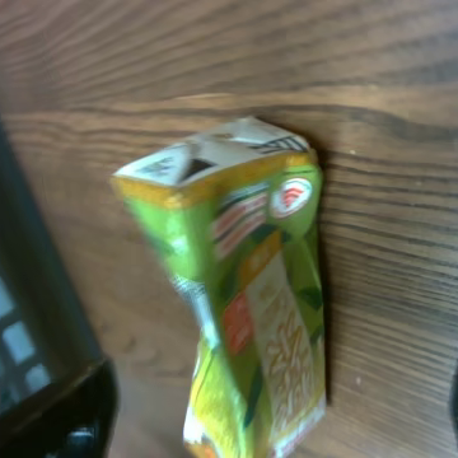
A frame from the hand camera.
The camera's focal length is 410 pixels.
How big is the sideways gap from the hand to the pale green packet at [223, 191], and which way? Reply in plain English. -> 1.5 cm to the left to line up with the pale green packet at [223, 191].
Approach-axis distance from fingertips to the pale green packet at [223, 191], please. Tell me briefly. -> Around 2.8 cm forward.
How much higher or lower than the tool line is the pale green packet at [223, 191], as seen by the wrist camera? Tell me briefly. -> 3.6 cm up in the wrist view.
